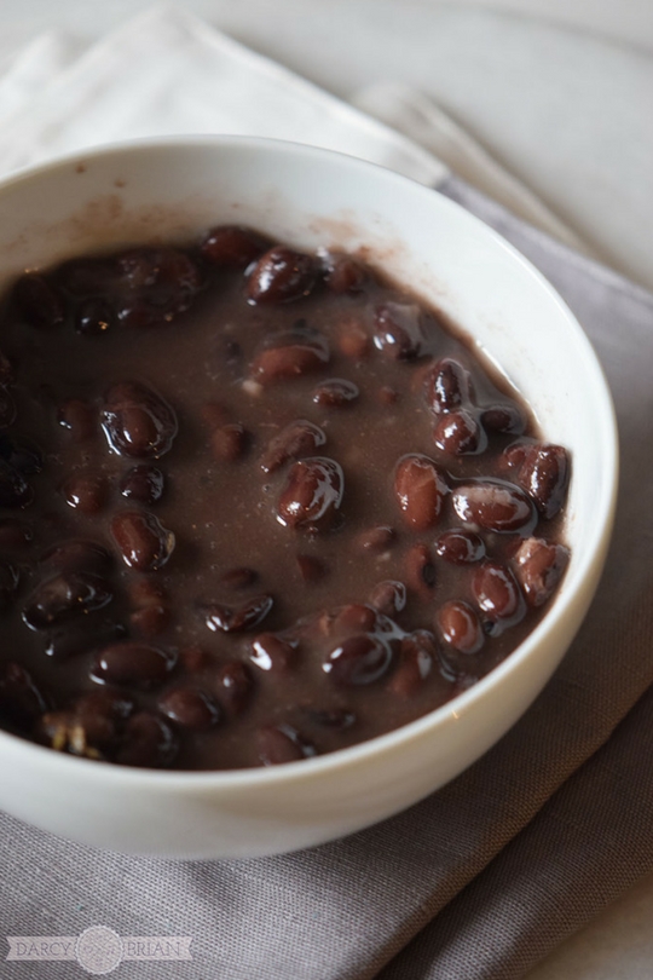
> Quick one: depth of the black bean at pixel <65, 599>?
28.8 centimetres.
> How about the black bean at pixel <65, 599>, does it exceed 2 centimetres across?
No.
> Roughly how long would you say the black bean at pixel <65, 599> is?
1.5 centimetres.
